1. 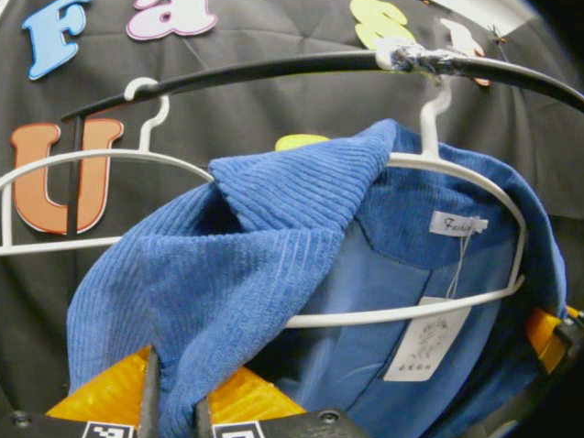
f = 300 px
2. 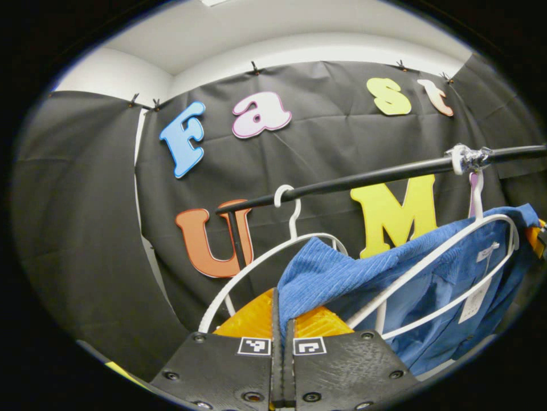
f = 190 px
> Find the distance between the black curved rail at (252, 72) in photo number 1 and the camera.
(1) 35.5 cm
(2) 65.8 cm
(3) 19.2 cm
(3)
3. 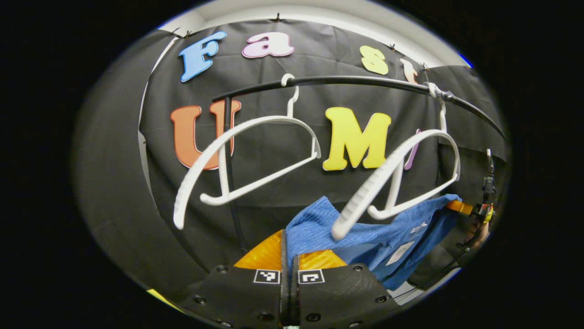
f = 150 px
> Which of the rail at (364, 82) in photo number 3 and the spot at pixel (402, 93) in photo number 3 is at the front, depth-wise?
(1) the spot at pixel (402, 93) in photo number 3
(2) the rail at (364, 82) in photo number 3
(2)
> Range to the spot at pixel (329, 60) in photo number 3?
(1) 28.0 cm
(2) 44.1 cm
(2)
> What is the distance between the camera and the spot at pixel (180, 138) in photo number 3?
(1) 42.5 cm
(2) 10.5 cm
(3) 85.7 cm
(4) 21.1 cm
(1)
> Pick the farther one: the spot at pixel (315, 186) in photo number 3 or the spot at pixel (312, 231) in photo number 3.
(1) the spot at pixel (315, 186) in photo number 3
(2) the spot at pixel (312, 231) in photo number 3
(1)
